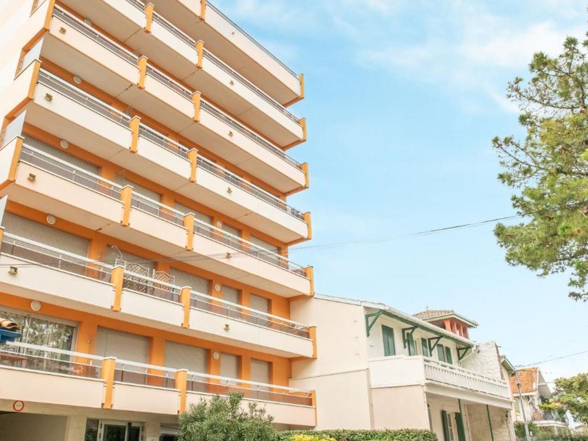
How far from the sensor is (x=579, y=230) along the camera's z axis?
11.5 meters

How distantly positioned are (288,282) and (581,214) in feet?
50.0

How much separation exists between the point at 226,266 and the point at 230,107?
29.3 feet

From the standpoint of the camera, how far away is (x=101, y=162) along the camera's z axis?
20.5 meters

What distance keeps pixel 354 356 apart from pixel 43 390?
43.2ft

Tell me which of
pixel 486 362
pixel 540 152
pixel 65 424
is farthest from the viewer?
pixel 486 362

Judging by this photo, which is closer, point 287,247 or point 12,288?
point 12,288

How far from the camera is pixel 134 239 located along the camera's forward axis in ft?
66.1

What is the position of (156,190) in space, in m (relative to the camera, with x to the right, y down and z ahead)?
(-5.75, -1.27, 22.38)

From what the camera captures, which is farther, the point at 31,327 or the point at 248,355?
the point at 248,355

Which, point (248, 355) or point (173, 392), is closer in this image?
point (173, 392)

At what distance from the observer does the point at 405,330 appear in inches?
1086

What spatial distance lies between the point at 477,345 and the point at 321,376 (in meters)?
12.1

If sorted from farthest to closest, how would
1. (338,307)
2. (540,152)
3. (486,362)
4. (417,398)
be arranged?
1. (486,362)
2. (338,307)
3. (417,398)
4. (540,152)

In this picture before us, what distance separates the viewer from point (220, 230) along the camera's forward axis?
23.4 m

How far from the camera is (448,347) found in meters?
31.6

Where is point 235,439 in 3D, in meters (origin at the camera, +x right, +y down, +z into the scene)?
(-1.60, 5.94, 14.67)

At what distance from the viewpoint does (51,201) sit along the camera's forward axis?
56.2 ft

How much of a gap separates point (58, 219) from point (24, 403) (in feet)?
20.4

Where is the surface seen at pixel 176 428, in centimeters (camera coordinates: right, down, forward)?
(-435, 764, 1968)

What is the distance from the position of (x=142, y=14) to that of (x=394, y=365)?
17945 mm

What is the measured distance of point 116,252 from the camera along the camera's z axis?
2003cm

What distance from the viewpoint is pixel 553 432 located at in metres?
42.5
